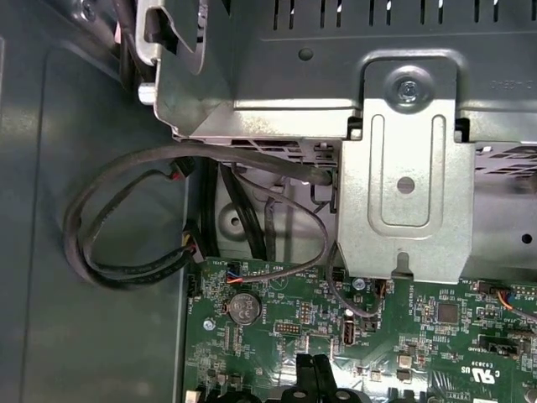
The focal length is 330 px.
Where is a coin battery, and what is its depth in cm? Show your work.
Pixel: (243, 308)
Endpoints: (228, 308), (261, 308)
Apparent size = 261 - 228 = 33 px
Physical size ≈ 2.1 cm
Depth = focal length × physical size / apparent size = 330 × 2.1 / 33 = 21.0 cm
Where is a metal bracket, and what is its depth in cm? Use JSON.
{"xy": [411, 167], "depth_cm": 12.3}
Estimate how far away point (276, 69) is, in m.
0.125
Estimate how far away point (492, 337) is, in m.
0.195
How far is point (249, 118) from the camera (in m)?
0.125
